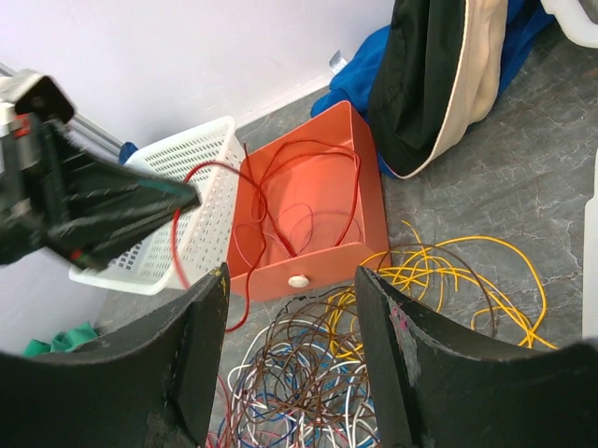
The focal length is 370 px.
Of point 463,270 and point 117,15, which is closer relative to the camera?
point 463,270

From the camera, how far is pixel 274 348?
1.310ft

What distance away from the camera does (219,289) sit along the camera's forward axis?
0.13 meters

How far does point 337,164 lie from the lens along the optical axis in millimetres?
475

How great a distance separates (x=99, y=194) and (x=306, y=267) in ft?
0.65

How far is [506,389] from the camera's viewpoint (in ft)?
0.16

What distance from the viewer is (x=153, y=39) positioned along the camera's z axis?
0.60m

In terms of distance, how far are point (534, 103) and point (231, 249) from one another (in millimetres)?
355

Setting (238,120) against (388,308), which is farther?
(238,120)

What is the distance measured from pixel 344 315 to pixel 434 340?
298 millimetres

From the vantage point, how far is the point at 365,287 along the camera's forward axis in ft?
0.42

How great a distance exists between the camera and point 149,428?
0.223ft

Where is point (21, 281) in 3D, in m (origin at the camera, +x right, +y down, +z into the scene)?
(-0.534, 0.110, 0.700)

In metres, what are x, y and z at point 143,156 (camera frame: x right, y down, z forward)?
(-0.293, -0.130, 0.692)

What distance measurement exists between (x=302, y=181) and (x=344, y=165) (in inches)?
2.66

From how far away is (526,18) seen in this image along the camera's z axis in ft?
1.21

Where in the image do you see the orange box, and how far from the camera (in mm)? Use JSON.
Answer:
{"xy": [369, 187], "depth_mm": 376}

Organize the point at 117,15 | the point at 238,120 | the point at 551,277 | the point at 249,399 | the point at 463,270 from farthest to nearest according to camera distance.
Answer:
the point at 238,120
the point at 117,15
the point at 249,399
the point at 463,270
the point at 551,277
